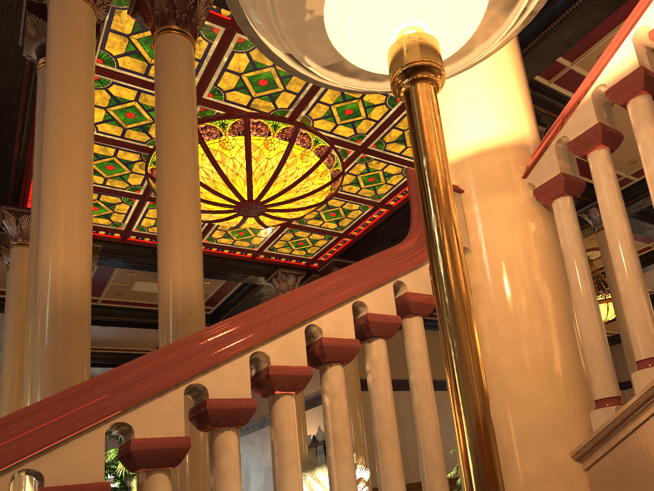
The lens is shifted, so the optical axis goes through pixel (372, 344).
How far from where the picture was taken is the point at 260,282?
12.1 metres

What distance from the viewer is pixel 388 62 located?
0.85 m

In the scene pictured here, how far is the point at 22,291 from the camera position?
799 centimetres

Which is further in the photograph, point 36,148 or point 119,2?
point 119,2

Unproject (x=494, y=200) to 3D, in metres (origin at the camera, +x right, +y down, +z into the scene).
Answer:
(0.34, -0.41, 1.57)

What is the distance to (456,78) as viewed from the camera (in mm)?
1700

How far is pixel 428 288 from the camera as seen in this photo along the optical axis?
144 cm

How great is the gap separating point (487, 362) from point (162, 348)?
2.78 feet

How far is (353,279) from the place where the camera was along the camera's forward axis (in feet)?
4.41

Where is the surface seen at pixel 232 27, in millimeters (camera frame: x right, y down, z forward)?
(-1515, -3368, 5910)

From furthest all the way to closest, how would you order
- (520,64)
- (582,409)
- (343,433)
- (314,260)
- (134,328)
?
(134,328) > (314,260) > (520,64) > (582,409) > (343,433)

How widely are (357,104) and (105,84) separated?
10.1 ft

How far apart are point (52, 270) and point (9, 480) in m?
3.50

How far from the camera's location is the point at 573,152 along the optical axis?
147 cm

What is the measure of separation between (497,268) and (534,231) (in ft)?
0.49

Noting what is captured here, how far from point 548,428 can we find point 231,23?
6.09 m

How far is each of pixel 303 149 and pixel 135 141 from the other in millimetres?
2265

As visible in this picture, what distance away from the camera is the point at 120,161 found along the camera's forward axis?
791 cm

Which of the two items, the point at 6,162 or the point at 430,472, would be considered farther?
the point at 6,162

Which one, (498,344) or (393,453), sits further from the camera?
(498,344)

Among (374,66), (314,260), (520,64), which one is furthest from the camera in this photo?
(314,260)

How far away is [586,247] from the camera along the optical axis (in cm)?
1337

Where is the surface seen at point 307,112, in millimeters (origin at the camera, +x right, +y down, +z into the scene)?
(-888, -3100, 7415)
